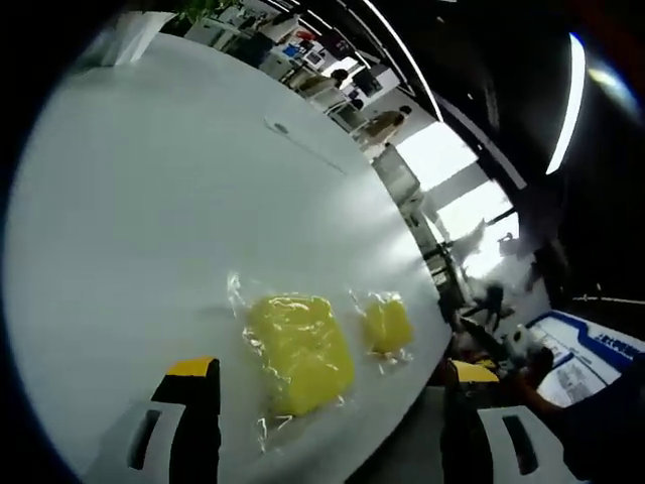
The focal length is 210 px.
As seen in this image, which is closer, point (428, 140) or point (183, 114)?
point (183, 114)

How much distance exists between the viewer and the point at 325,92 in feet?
6.031

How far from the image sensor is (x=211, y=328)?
0.130 m

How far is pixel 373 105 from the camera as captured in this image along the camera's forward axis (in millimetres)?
4739

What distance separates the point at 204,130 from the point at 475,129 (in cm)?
439.9

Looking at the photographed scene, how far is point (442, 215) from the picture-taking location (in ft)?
12.699

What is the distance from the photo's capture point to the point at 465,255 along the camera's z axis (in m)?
0.978

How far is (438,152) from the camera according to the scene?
3.910 meters

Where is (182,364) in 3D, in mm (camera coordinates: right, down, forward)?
(-73, 50, 76)

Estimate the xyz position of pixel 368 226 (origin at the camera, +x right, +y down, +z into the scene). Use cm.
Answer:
(7.9, -7.9, 47.3)

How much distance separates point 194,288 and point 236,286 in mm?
38

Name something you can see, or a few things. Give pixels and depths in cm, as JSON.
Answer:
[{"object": "smaller round block", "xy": [387, 325], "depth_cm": 27.0}, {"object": "rectangular silicone block", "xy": [299, 352], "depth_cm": 14.3}]

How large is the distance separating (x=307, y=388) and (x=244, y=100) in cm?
47.5

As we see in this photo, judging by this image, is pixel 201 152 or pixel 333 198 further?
pixel 333 198

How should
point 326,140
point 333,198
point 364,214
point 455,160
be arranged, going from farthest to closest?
point 455,160 > point 326,140 > point 364,214 > point 333,198

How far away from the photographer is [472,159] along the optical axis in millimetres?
3485

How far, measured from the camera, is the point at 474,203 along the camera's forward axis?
3.490 m

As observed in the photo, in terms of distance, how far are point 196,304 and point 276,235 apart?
0.122m
